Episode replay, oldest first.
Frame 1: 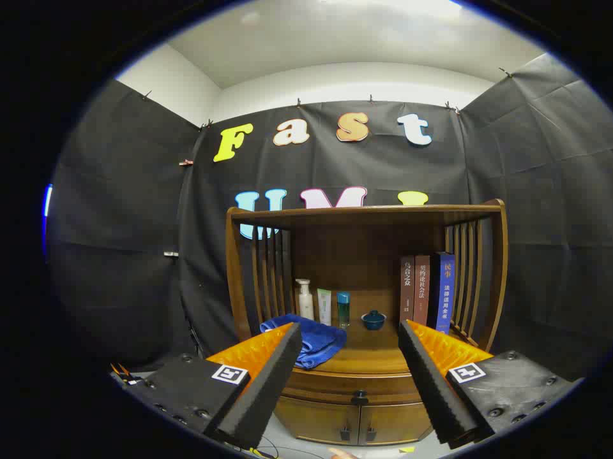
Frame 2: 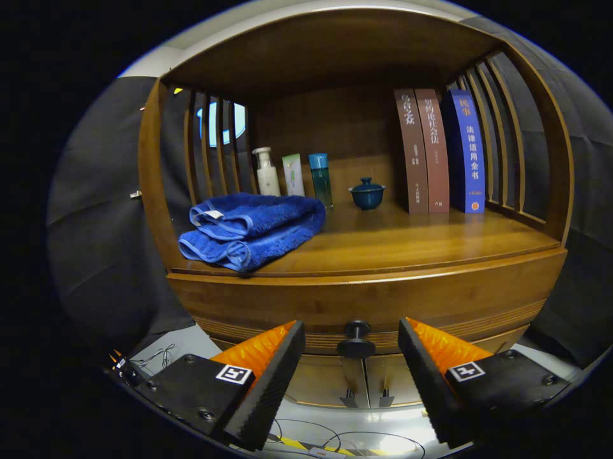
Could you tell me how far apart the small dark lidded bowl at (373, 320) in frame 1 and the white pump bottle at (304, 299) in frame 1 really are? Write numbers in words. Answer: Twenty-two centimetres
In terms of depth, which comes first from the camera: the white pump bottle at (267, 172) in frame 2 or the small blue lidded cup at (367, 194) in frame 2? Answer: The small blue lidded cup
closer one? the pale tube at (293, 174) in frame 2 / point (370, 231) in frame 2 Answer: Point (370, 231) in frame 2
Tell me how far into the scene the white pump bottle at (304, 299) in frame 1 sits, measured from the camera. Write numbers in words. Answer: Sixty-one centimetres
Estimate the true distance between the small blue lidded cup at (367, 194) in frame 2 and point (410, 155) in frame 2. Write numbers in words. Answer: Twelve centimetres
